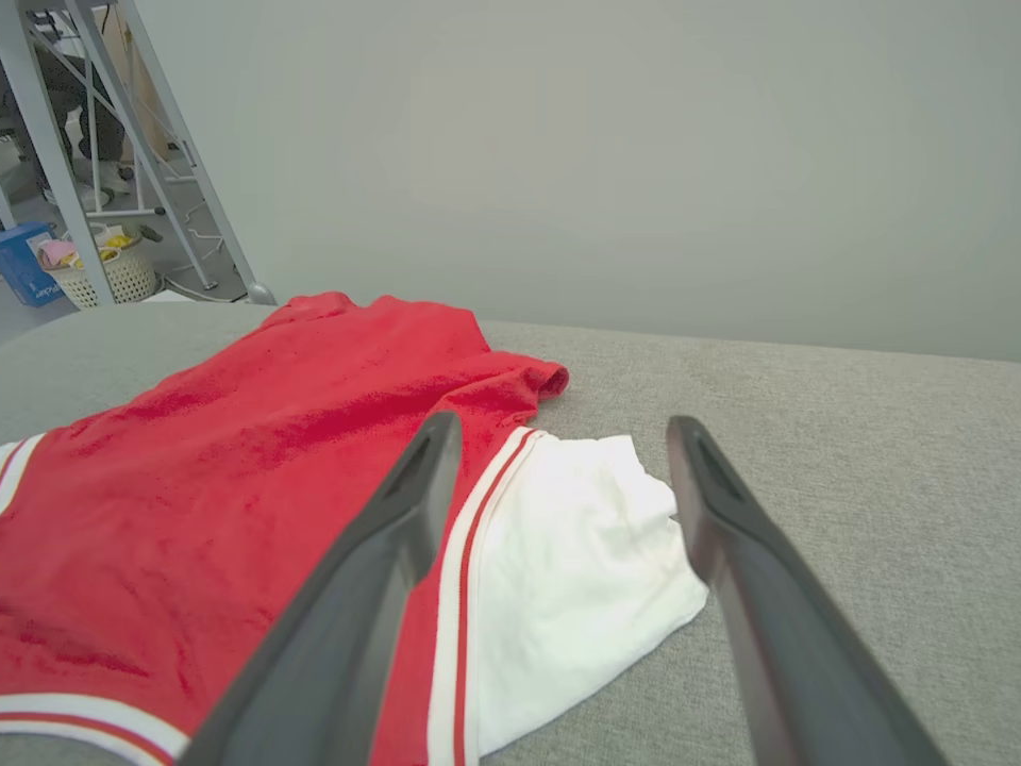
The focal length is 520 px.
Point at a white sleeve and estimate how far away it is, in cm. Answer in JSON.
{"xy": [586, 588], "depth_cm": 21.0}
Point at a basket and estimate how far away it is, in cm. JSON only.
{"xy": [133, 278], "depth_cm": 121.8}
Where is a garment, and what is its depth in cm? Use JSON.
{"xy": [95, 560], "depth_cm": 23.4}
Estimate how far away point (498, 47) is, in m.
0.468
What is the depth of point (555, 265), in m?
0.583
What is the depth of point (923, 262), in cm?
46.4
